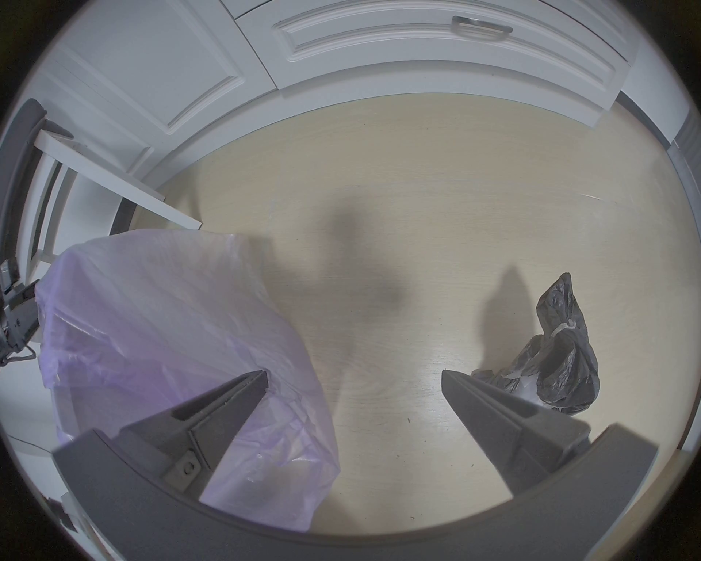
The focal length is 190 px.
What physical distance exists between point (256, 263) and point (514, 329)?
1.245ft

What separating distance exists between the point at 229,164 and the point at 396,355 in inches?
21.89

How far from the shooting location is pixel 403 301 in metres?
0.223

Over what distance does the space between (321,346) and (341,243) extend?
141 millimetres

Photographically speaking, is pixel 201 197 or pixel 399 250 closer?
pixel 399 250

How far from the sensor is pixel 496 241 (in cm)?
20.5

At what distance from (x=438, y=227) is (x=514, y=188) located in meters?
0.149

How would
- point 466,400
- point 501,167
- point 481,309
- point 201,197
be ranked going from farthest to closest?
point 201,197 → point 501,167 → point 481,309 → point 466,400

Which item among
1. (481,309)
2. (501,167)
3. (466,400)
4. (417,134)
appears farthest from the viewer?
(417,134)

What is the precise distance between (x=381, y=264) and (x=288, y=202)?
19.2 cm

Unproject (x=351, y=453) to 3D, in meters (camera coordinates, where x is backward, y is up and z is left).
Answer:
(-0.195, -0.227, -0.001)

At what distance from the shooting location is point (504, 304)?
7.44 inches

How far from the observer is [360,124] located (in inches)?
11.87

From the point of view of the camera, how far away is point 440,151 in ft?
0.820

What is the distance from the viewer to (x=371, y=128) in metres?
0.293

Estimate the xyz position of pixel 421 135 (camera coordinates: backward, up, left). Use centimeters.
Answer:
(-26.5, 24.9, -12.3)

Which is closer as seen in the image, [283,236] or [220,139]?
[283,236]

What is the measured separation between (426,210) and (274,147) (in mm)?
355

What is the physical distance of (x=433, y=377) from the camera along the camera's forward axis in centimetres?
19.5

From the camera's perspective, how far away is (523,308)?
0.181 metres

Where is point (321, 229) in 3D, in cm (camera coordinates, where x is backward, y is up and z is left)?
(-27.2, 7.5, 4.2)

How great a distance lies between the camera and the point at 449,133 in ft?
0.830

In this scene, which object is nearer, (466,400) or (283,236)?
(466,400)
